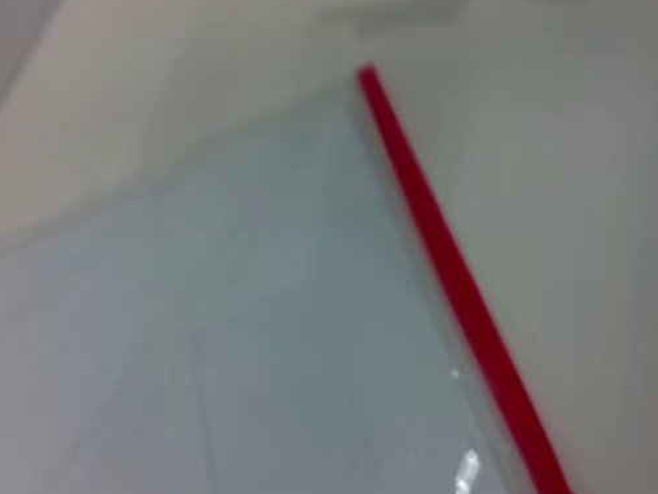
1. Pixel <260, 87> is how far from the camera? Tell me briefly.
About 45.7 cm from the camera.
2. How far away does pixel <535, 159> sit from the point where this was shot? Tell me briefly.
Looks like 35.7 cm.
3. I'm wondering how far pixel <531, 65> is from pixel <17, 471>. Answer in a sentence.
My estimate is 30.9 cm.
